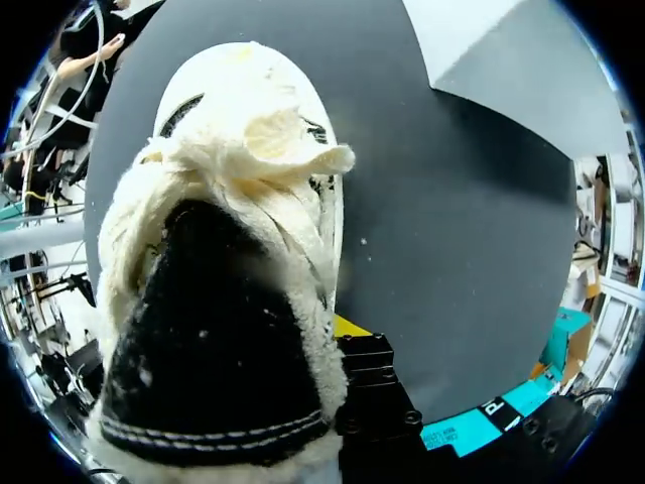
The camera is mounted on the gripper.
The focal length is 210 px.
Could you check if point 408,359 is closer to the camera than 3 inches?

no

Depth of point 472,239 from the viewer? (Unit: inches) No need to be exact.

Approximately 6 inches.

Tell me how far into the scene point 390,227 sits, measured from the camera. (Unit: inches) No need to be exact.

Point 390,227 sits about 5 inches away.

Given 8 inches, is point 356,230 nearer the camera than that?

yes

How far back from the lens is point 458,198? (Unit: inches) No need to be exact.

Roughly 5 inches.

